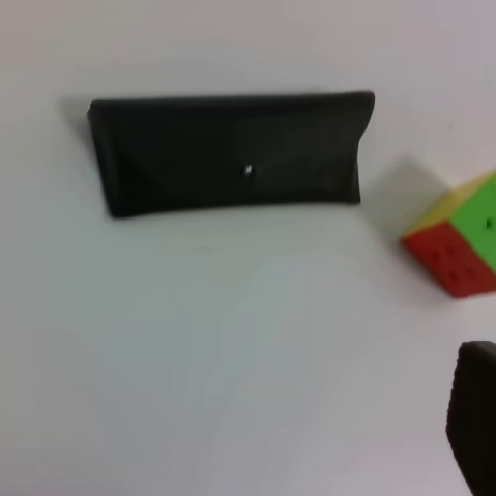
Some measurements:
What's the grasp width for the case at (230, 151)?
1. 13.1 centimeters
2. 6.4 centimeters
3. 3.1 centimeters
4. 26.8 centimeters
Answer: 2
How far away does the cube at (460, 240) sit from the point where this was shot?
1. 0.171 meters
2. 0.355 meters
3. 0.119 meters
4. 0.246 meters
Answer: 2
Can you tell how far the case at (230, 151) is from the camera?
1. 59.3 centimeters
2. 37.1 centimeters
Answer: 2
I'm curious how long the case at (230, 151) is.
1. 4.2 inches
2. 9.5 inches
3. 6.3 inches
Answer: 3
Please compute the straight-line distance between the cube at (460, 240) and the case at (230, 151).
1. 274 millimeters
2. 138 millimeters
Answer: 2
